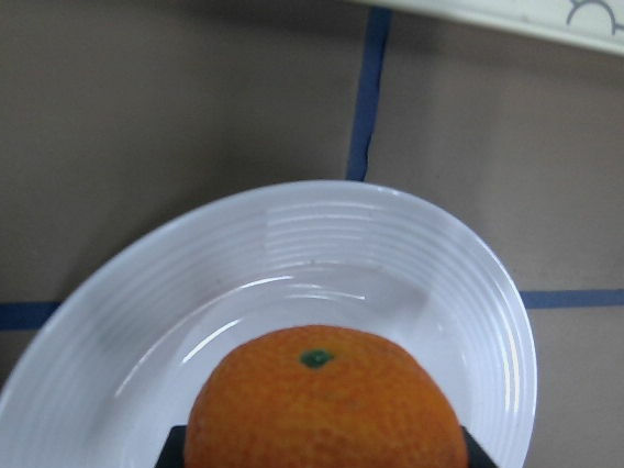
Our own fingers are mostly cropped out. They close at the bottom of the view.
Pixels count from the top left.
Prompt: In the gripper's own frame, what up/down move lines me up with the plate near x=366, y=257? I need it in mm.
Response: up: 57 mm

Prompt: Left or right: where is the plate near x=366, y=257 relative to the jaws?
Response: right

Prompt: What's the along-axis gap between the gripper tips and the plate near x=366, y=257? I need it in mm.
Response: 38 mm

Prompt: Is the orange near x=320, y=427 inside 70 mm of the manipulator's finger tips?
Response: yep

